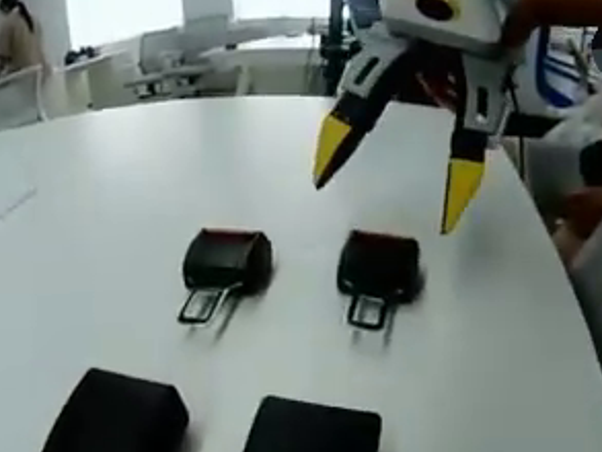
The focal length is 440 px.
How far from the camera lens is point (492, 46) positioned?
0.820 ft

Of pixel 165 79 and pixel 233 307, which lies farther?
pixel 165 79

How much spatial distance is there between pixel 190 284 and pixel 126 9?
5057 mm

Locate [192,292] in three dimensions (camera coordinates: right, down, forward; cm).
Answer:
(-6.8, 4.0, 26.5)

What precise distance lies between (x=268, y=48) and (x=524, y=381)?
2.179 m

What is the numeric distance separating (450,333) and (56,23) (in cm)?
564.5

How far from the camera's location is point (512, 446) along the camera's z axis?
6.61 inches

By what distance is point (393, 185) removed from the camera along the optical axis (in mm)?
419

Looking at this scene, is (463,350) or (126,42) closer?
(463,350)

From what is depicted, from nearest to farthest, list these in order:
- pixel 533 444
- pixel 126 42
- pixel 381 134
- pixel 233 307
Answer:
pixel 533 444, pixel 233 307, pixel 381 134, pixel 126 42

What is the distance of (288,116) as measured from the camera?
25.90 inches

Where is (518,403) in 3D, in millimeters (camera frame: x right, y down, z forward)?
(114, 85, 190)

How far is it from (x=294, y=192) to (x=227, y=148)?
161 mm

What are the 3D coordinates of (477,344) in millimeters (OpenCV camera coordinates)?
(102, 64, 229)

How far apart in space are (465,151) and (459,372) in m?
0.138

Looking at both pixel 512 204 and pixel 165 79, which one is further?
pixel 165 79

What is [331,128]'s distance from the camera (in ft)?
0.901

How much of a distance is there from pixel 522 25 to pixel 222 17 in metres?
4.383

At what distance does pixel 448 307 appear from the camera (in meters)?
0.258

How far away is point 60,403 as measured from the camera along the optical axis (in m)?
0.195

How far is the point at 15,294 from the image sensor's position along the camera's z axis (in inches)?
11.28

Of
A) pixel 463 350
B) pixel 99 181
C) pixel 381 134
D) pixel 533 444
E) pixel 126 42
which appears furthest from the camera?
pixel 126 42

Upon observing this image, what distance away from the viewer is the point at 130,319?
0.834 ft
